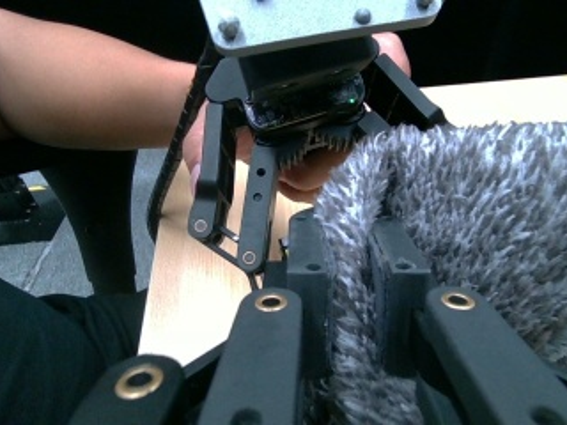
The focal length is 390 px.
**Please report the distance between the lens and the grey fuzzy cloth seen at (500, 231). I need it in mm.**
Roughly 86 mm.

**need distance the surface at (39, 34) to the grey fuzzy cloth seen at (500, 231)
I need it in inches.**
Roughly 13.0 in.

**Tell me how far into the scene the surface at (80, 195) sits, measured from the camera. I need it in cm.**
Roughly 43.8 cm.

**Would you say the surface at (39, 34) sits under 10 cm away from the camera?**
No.

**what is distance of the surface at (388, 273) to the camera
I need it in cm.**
Roughly 7.1 cm.

